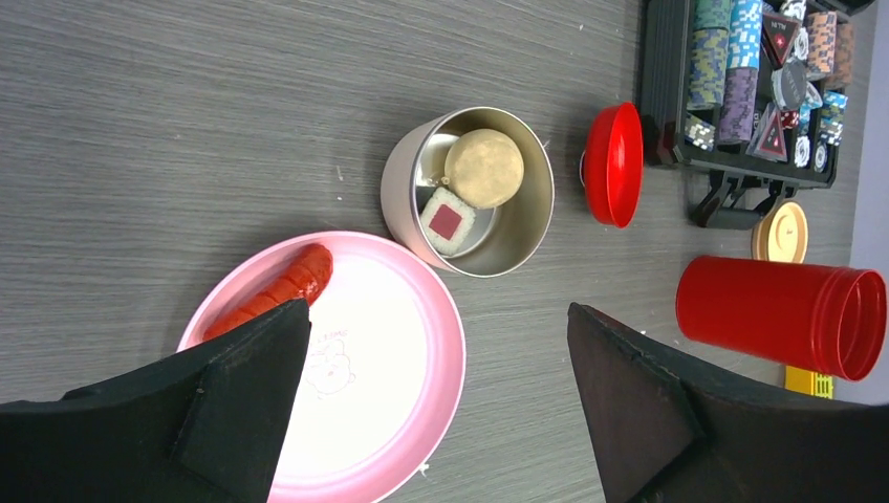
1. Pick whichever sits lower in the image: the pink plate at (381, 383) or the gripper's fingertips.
In the image, the pink plate at (381, 383) appears lower than the gripper's fingertips.
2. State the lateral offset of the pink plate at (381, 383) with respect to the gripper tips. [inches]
The sideways correction needed to align the end effector with the pink plate at (381, 383) is 1.8 inches to the left.
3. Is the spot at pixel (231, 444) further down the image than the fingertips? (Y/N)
Y.
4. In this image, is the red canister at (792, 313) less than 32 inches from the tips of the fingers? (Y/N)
Y.
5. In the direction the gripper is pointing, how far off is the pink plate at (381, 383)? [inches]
The axial distance from the jaws to the pink plate at (381, 383) is 2.5 inches.
